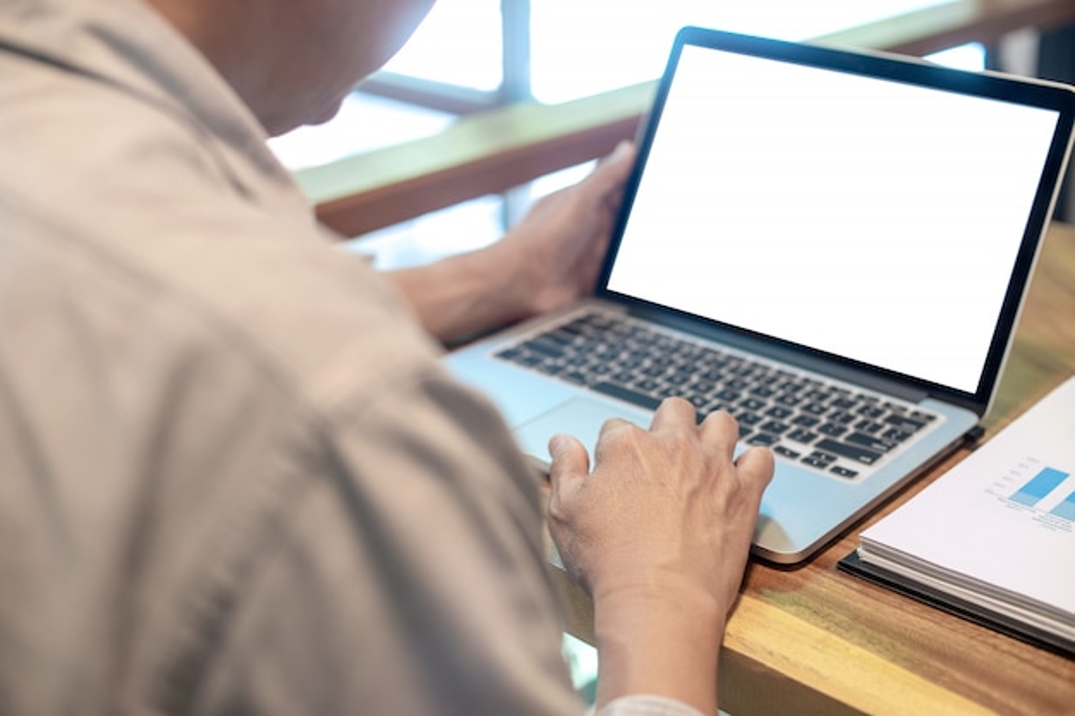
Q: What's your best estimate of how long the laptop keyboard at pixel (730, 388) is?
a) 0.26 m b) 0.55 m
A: a)
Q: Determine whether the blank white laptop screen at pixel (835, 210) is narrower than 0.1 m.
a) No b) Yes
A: a)
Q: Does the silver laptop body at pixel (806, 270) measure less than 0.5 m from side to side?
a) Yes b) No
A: a)
